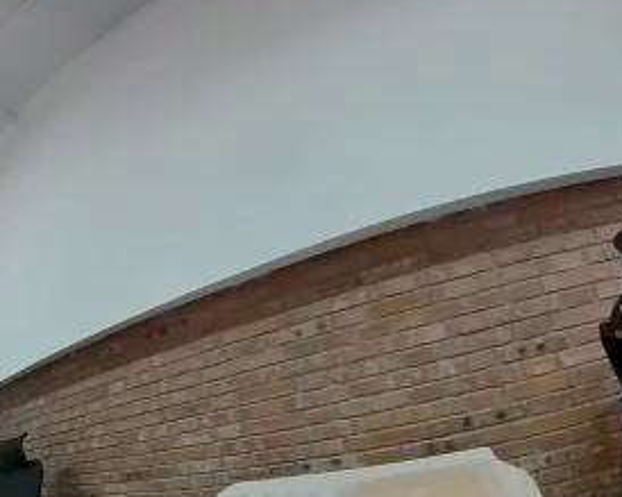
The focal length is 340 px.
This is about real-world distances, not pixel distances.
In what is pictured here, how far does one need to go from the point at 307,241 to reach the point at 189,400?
771mm

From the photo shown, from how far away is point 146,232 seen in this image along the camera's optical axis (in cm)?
128.6

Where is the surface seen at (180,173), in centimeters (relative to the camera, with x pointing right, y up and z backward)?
(-48.4, 30.3, -130.6)

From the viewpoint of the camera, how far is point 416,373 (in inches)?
40.31

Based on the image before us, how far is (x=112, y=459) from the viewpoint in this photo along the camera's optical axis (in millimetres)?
1226

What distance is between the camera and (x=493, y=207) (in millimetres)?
1114

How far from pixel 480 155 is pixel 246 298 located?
0.901m

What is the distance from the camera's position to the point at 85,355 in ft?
4.643

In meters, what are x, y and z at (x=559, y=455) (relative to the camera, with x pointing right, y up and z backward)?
(0.816, -0.577, -0.829)

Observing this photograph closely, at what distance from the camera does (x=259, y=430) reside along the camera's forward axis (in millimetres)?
1095

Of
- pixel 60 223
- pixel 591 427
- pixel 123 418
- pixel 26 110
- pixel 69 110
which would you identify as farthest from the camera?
pixel 26 110

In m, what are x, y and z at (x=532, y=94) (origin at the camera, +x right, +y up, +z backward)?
(0.689, 0.530, -1.044)

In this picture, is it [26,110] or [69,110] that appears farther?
[26,110]

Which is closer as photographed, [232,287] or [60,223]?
[232,287]

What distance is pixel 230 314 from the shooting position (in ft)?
4.105

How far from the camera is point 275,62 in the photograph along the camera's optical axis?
1322 millimetres

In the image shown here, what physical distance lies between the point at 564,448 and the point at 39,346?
223.0cm

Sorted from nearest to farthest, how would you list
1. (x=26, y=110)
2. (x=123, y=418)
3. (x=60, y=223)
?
(x=123, y=418) → (x=60, y=223) → (x=26, y=110)

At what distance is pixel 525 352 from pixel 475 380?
181 millimetres

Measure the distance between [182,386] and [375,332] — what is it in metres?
0.787

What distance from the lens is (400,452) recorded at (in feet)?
3.139

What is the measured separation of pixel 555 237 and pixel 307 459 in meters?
1.117

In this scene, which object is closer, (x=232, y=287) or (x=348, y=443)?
(x=348, y=443)
